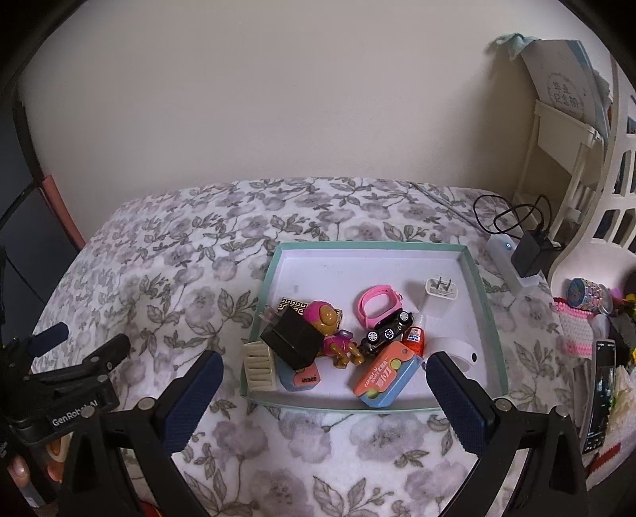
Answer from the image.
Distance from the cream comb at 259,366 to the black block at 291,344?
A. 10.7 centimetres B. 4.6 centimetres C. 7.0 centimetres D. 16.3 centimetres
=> B
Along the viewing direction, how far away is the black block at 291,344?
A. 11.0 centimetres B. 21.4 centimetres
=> B
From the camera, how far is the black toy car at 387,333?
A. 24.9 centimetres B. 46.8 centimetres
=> A
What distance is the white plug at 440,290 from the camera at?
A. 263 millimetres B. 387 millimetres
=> A
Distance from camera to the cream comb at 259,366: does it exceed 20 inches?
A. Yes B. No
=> B
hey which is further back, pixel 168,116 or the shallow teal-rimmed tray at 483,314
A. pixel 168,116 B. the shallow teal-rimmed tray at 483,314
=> A
